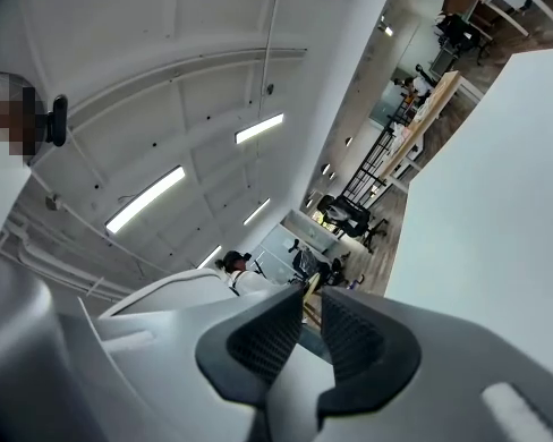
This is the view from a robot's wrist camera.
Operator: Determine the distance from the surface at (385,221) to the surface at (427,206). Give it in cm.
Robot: In the real scene, the surface at (385,221) and the surface at (427,206) are separated by 253.9cm, point to point.
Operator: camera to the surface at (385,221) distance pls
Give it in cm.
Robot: In this image, the depth of the surface at (385,221) is roughly 242.3cm.
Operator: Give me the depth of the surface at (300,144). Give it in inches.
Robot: The estimated depth of the surface at (300,144) from the camera is 178.8in.
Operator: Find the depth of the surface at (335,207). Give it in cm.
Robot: In camera coordinates, the surface at (335,207) has a depth of 235.2cm.
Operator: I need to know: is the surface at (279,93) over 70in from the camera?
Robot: yes
